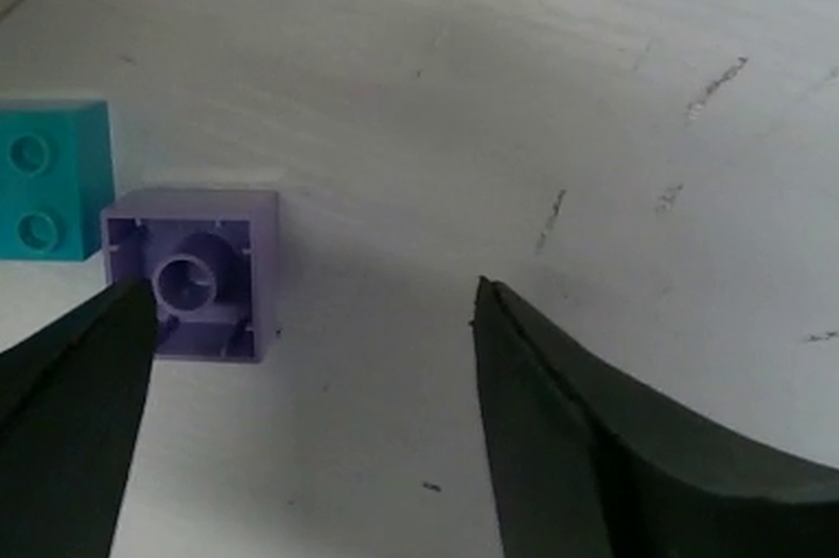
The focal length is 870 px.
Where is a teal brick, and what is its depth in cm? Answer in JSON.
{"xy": [23, 173], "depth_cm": 17.1}
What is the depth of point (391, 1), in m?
0.177
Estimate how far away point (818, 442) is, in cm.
19.0
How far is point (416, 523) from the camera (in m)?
0.206
